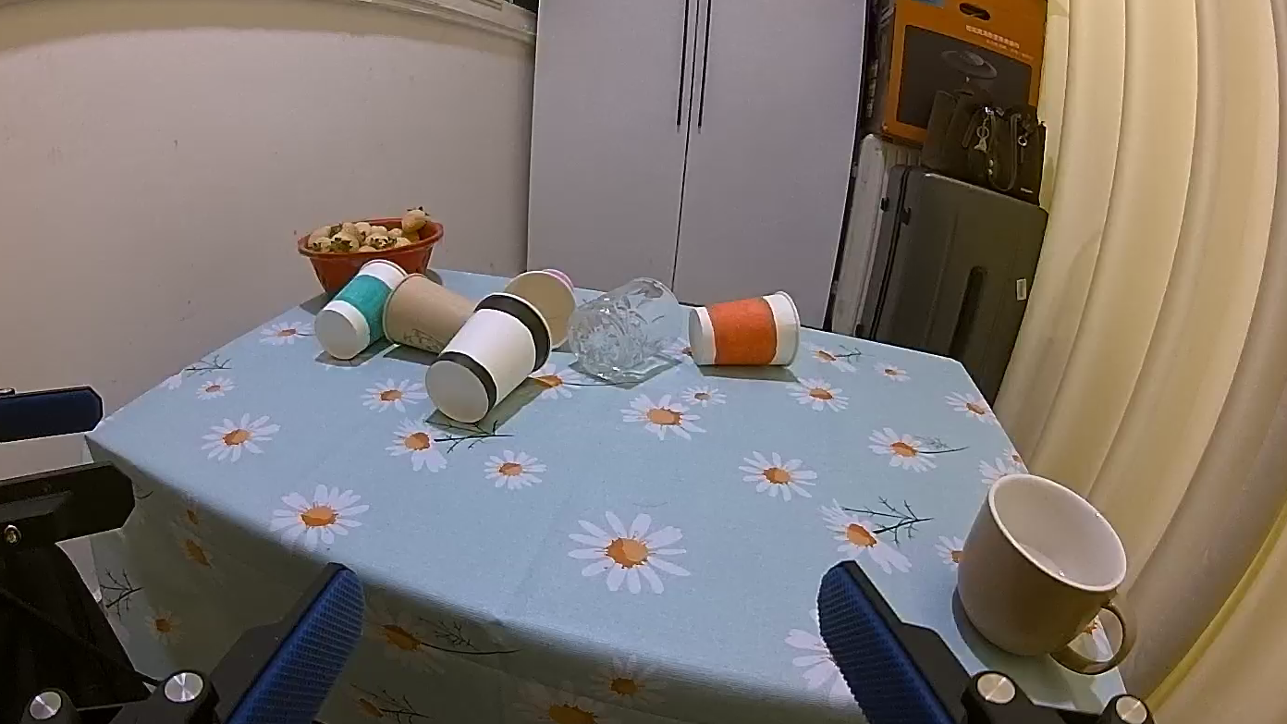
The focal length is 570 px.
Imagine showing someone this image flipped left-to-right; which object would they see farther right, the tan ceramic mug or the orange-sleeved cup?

the orange-sleeved cup

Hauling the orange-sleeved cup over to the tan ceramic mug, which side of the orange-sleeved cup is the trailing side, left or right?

left

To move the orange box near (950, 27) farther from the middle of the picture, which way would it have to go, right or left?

right

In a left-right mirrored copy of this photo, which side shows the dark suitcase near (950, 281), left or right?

left

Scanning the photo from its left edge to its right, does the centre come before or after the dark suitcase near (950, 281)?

before

